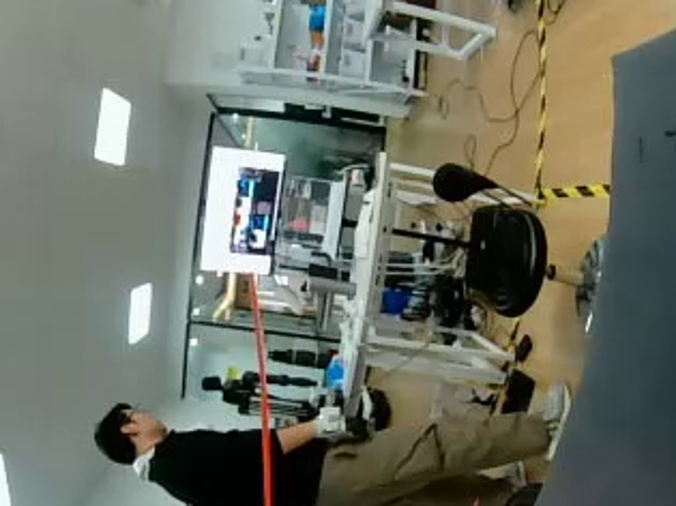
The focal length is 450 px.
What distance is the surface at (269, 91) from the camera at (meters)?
4.56 meters
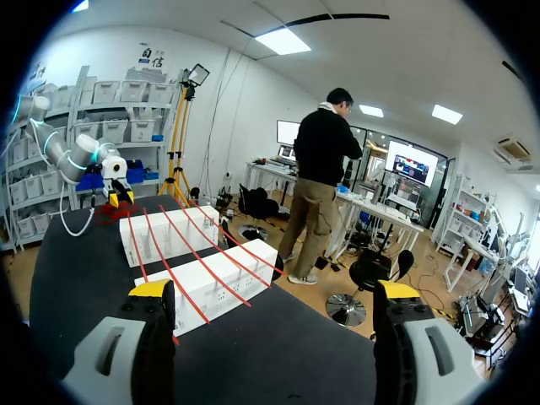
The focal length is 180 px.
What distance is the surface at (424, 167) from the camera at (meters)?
1.36 meters
